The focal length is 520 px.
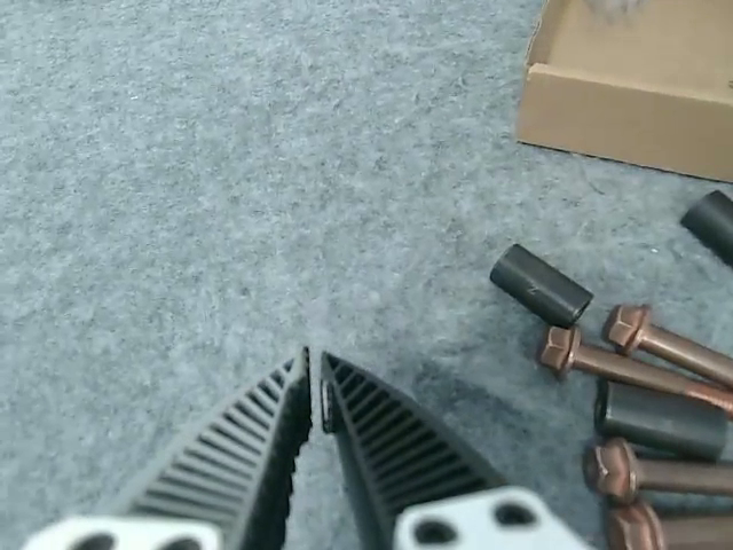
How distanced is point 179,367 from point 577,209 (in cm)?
16.1

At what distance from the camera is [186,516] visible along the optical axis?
0.253 feet

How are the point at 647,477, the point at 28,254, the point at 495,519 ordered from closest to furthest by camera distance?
the point at 495,519, the point at 647,477, the point at 28,254

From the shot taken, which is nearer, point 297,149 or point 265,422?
point 265,422

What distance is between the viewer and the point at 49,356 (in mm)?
193

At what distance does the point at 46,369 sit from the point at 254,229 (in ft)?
0.30

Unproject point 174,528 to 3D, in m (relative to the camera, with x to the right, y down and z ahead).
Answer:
(-0.025, 0.034, 0.070)

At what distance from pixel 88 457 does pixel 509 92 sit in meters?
0.22

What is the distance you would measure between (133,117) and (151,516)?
0.658 ft

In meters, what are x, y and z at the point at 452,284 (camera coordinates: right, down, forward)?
(0.035, 0.004, 0.193)

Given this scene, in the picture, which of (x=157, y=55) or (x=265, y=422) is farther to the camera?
(x=157, y=55)

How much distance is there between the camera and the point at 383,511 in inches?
3.14

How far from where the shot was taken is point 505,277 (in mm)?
177

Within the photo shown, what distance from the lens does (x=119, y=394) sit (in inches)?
7.28

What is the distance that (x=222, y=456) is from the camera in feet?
0.30

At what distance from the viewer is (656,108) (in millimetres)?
184

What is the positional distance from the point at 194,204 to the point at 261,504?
0.511ft

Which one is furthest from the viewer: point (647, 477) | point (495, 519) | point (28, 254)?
point (28, 254)

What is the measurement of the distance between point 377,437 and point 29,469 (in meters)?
0.14

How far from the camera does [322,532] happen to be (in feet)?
0.53

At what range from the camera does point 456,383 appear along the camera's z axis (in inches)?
7.03

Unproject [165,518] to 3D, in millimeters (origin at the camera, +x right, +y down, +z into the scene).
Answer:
(-28, 36, 76)
